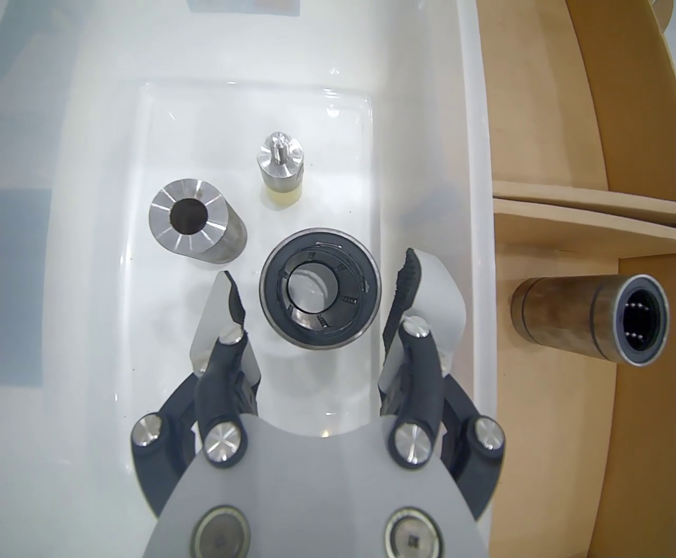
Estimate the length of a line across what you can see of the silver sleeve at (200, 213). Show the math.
Real size ≈ 3.7 cm
Opposite edges: (189, 256), (209, 183)
Size in pixels = √((209 − 189)² + (256 − 183)²) = 76 px
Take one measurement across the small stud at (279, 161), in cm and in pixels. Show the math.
Real size ≈ 2.4 cm
Opposite edges: (257, 161), (303, 162)
Size in pixels = √((303 − 257)² + (162 − 161)²) = 46 px
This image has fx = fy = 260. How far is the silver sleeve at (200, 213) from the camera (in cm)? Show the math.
Depth = focal length × real size / size in pixels = 260 × 3.7 / 76 = 12.7 cm
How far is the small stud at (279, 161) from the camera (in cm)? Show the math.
Depth = focal length × real size / size in pixels = 260 × 2.4 / 46 = 13.6 cm
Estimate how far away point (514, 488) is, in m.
0.183
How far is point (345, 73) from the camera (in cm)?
18.6
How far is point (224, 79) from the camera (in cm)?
17.8
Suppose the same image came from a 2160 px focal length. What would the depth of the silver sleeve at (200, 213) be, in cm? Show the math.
Depth = focal length × real size / size in pixels = 2160 × 3.7 / 76 = 105.2 cm
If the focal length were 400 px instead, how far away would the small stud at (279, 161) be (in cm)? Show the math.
Depth = focal length × real size / size in pixels = 400 × 2.4 / 46 = 20.9 cm
